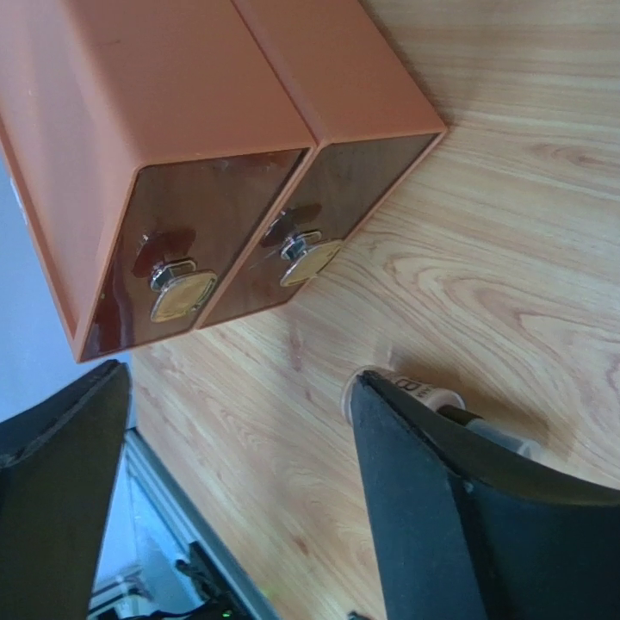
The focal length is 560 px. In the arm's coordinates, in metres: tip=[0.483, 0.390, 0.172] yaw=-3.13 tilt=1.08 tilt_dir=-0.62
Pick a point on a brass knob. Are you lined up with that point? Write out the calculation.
Brass knob: pixel (182, 285)
Spot straight below the gripper: (539, 284)
Error right in the picture ≈ -0.108 m
Error up in the picture ≈ -0.009 m
Picture right, in the arm's axes = (cos(yaw), sin(yaw)) = (cos(-3.13), sin(-3.13)) = (-1.000, -0.012)
Picture up, in the arm's axes = (-sin(yaw), cos(yaw)) = (0.012, -1.000)
Move = error right × picture right + error up × picture up = -0.108 × (-1.000, -0.012) + (-0.009) × (0.012, -1.000) = (0.108, 0.010) m
Target = tip + move = (0.483, 0.390) + (0.108, 0.010) = (0.591, 0.400) m
Length of the move = √(0.108² + 0.010²) = 0.108 m
Lined up (within 0.02 m)? 0.108 ≥ 0.02, so no
